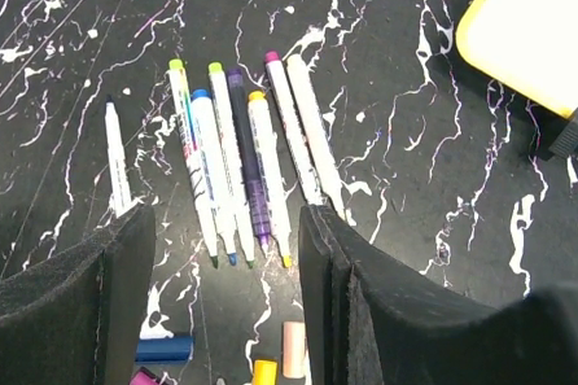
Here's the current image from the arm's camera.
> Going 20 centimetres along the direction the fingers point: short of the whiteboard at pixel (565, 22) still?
nope
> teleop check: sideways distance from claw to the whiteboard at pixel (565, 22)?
right 19.9 centimetres
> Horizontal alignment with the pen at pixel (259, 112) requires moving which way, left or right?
right
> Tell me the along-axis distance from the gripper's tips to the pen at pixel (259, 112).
14.7 centimetres
